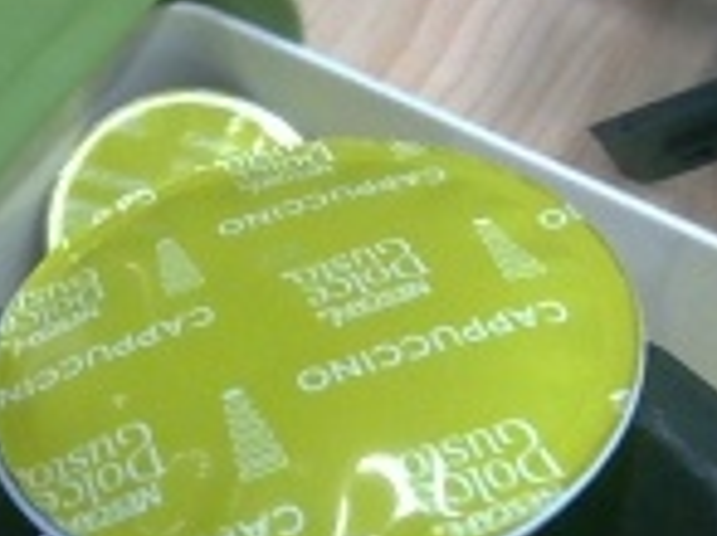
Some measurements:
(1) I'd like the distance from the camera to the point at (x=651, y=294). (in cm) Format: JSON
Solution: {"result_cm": 18.6}
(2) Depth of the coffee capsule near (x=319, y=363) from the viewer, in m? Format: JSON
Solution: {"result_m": 0.081}
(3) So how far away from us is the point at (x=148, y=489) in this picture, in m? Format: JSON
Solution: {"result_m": 0.076}
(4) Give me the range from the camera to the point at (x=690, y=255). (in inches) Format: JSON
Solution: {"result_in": 7.0}
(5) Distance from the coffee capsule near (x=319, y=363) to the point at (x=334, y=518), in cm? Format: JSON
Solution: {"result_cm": 1.3}
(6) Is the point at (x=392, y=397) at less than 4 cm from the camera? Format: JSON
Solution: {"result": false}
